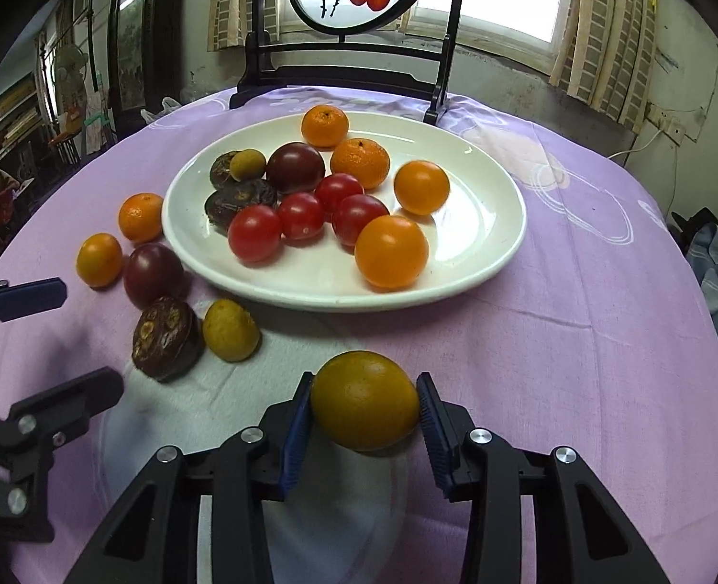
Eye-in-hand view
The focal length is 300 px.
the brown scarred fruit at pixel [168, 337] depth estimate (cm)	11.2
the white oval plate at pixel [486, 267] depth (cm)	13.0
the small yellow-green fruit at pixel [231, 330] to the mandarin at pixel [140, 218] dist (cm)	13.3
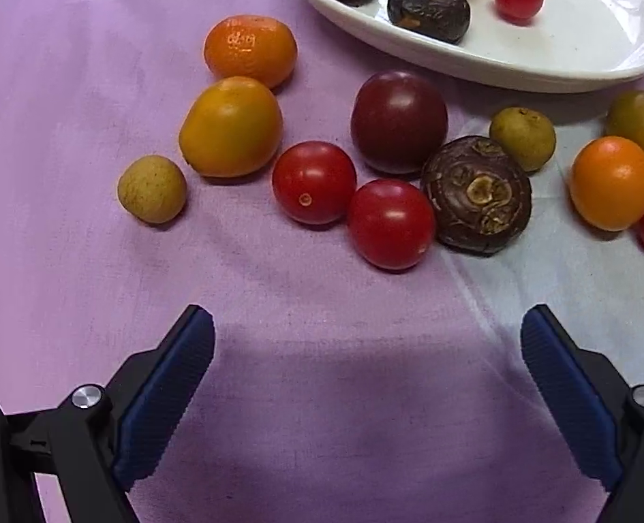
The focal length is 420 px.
the dark plum at pixel [399, 122] depth estimate (cm)	14.1
the white plate at pixel [598, 51] depth (cm)	18.6
point [621, 348] to the dark plum at pixel [399, 122] dist (cm)	11.9
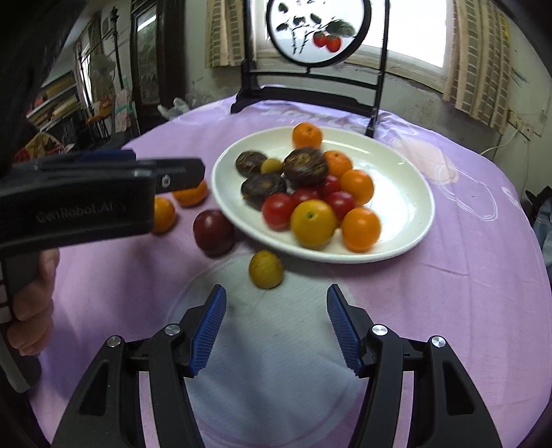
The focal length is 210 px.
point [229, 170] depth estimate (cm)	24.1
the small yellow fruit at pixel [266, 269] depth (cm)	15.4
the small yellow fruit at pixel [266, 269] to point [433, 248] dist (cm)	18.2
